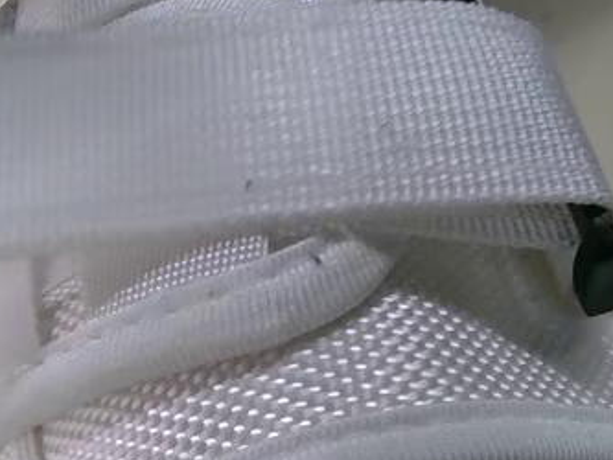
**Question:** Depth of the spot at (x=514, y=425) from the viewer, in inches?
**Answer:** About 2.5in.

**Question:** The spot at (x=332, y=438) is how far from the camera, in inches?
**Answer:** About 2.3in.

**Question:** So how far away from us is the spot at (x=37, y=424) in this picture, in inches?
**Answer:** About 3.0in.

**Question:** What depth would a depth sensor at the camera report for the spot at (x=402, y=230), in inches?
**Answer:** About 2.7in.

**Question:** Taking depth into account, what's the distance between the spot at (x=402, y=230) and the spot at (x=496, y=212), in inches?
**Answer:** About 0.4in.

